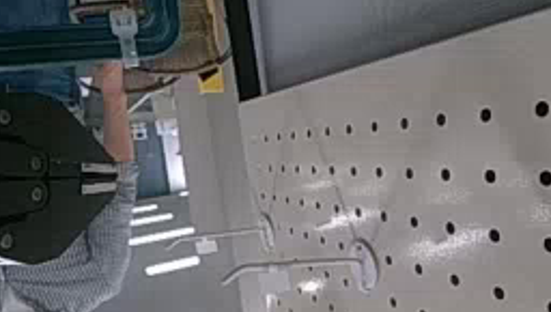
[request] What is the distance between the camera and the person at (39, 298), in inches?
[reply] It's 46.7 in away.
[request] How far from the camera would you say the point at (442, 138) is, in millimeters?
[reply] The depth is 240 mm.
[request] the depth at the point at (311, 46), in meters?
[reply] That's 0.412 m.
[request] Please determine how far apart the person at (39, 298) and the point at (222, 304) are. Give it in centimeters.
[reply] Somewhere around 142.4 cm.
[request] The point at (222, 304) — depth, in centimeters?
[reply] It's about 250.2 cm away.
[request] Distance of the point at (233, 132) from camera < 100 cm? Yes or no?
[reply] no
